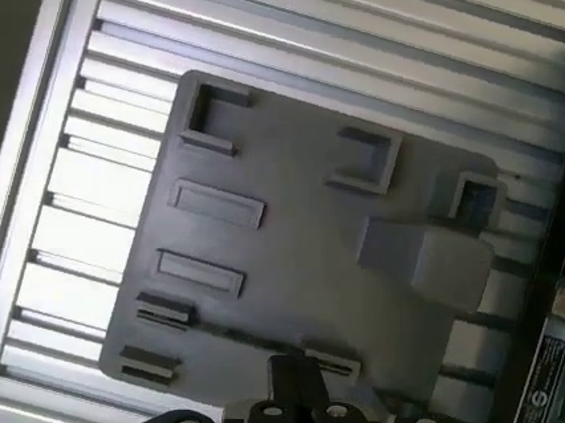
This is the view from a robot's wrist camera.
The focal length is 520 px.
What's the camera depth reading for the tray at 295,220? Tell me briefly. 339 millimeters, roughly.
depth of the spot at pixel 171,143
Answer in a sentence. The camera is 335 millimeters from the spot at pixel 171,143.
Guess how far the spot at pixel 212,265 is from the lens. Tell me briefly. About 328 millimeters.
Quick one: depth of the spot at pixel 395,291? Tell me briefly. Depth: 344 millimeters.
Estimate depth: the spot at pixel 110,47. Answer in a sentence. Its depth is about 340 millimeters.
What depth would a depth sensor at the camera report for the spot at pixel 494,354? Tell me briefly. Maybe 360 millimeters.
